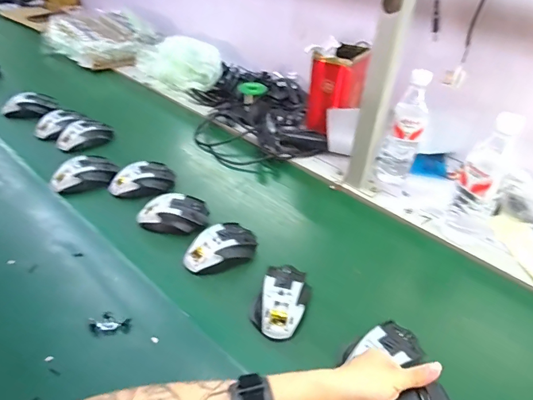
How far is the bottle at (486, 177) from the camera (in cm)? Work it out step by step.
Edges: (501, 112), (460, 245)
True span ~ 22.5 cm
Span in the image = sqrt((501 - 460)**2 + (245 - 112)**2) = 139 px
Focal length ~ 380 px
Distance = focal length * true span / span in the image = 380 * 22.5 / 139 = 61.5 cm
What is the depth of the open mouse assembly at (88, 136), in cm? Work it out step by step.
Edges: (55, 143), (113, 129)
True span ~ 13.2 cm
Span in the image = sqrt((113 - 55)**2 + (143 - 129)**2) = 60 px
Distance = focal length * true span / span in the image = 380 * 13.2 / 60 = 83.6 cm
